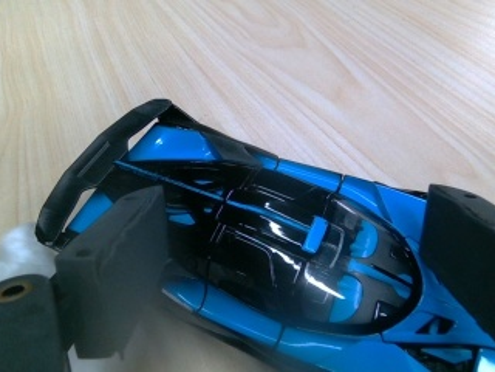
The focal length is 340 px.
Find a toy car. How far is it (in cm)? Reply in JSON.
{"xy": [296, 272], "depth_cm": 9.2}
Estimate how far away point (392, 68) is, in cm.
18.7
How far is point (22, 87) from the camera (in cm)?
20.9
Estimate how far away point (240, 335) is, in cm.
9.3
